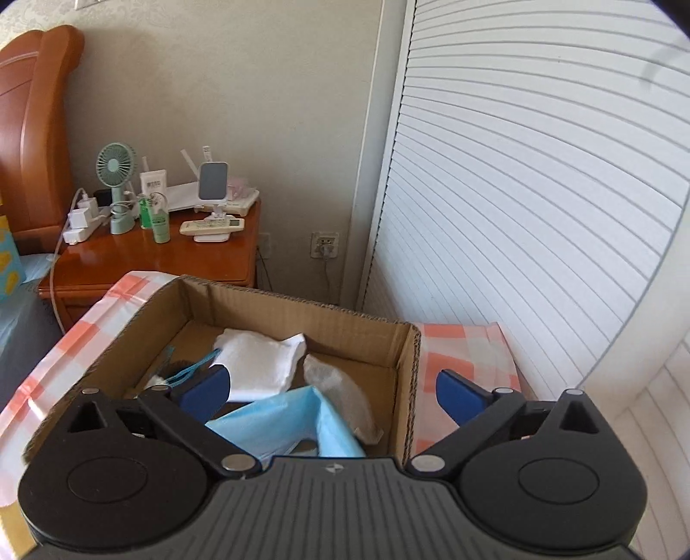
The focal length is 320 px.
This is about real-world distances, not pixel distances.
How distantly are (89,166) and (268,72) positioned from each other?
0.58 m

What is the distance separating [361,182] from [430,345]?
2.084 ft

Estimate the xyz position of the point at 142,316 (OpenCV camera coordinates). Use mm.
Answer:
(-182, 19, 265)

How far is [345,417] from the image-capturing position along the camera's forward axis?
0.755 feet

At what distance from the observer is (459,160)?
18.95 inches

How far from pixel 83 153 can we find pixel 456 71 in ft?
3.16

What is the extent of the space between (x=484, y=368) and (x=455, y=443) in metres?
0.32

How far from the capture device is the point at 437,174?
1.839ft

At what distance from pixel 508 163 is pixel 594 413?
40.2cm

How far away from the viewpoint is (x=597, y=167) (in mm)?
221

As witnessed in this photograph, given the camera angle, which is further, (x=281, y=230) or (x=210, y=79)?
(x=281, y=230)

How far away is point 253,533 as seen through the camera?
3.7 centimetres

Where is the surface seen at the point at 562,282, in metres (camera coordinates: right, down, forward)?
(0.252, -0.015, 0.290)

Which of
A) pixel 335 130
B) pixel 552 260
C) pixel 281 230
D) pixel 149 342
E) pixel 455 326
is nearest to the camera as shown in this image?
pixel 149 342

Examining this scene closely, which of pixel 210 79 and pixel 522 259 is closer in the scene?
pixel 522 259

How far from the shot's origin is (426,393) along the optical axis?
310 mm

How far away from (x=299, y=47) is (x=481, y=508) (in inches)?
34.96

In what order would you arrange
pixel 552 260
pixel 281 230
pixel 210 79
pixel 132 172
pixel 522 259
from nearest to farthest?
1. pixel 552 260
2. pixel 522 259
3. pixel 132 172
4. pixel 210 79
5. pixel 281 230

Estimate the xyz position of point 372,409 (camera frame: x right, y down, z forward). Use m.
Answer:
(0.035, 0.103, 0.281)

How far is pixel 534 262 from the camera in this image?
33.4 centimetres

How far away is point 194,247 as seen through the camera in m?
0.60

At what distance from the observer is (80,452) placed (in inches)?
1.85
